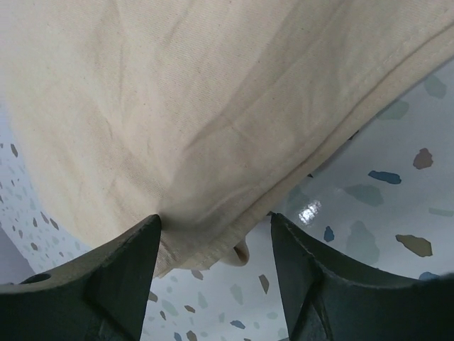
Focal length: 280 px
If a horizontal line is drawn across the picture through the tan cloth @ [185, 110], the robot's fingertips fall below it.
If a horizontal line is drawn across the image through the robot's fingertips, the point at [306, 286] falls below it.
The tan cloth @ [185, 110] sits 59mm from the gripper's fingertips.
